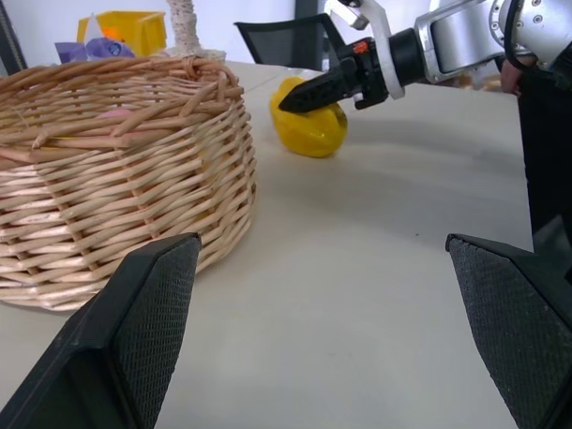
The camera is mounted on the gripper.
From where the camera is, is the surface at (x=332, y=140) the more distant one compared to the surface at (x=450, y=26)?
Yep.
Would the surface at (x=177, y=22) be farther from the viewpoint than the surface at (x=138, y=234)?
Yep.
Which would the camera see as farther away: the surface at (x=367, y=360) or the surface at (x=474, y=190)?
The surface at (x=474, y=190).
